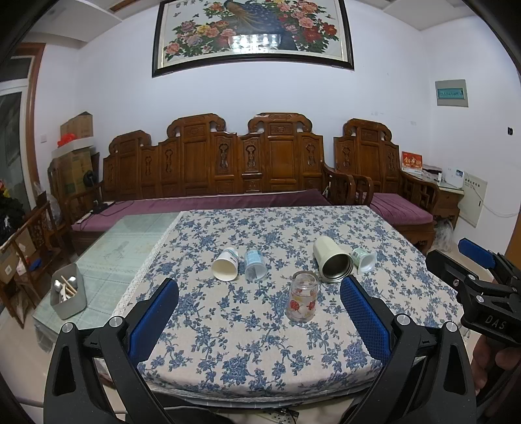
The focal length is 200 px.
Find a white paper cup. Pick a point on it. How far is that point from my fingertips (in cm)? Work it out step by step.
Where the fingertips would meet: at (260, 274), depth ~ 13.1 cm
White paper cup: at (225, 267), depth ~ 50.8 cm
Forward = object depth - fingertip depth = 50.8 - 13.1 = 37.7 cm
Right of the fingertips ~ -9.2 cm
Down from the fingertips ~ 8.4 cm
Straight-line distance = sqrt(forward**2 + right**2 + down**2) = sqrt(37.7**2 + (-9.2)**2 + 8.4**2) = 39.7 cm
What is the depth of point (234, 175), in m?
1.56
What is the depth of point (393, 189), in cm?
155.1
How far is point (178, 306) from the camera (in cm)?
42.9
